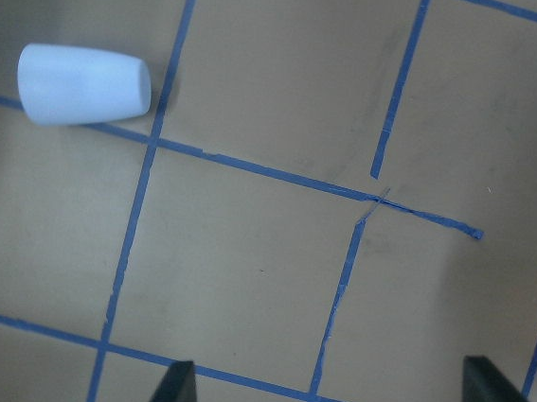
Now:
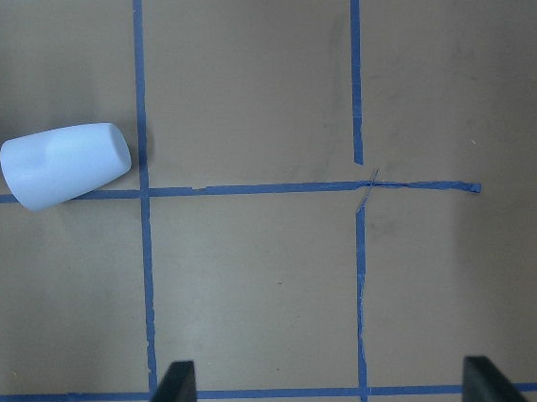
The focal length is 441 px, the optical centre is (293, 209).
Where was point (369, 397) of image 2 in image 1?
out of view
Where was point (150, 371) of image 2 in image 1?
[106, 320]
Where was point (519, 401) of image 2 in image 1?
on the gripper
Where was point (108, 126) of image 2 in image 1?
[139, 62]
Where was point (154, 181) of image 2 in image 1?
[167, 131]
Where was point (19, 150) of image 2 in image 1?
[43, 59]
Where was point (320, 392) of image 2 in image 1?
[269, 387]
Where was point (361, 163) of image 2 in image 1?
[376, 177]
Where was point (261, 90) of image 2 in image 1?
[301, 75]
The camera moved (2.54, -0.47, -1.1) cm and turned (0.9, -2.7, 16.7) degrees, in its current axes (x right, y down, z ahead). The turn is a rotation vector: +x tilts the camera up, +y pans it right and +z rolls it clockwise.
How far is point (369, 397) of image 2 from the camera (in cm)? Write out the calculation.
In image 1: out of view, so can't triangulate
Depth by eye ~ 51.4 cm
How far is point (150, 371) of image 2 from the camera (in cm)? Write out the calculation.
In image 1: (106, 320)
Lens distortion: small
Corrected for the turn = (106, 320) rotated by (-0.9, 2.7, -16.7) degrees = (169, 371)
Disparity in x = 169 - 150 = 19 px
Pixels from centre = 169 - 293 = -124 px
Depth = (focal length * move right - pixels from centre * move ahead) / disparity = (441 * 2.54 - (-124) * (-1.1)) / 19 = (1120.14 - 136.4) / 19 = 983.74 / 19 = 51.8 cm
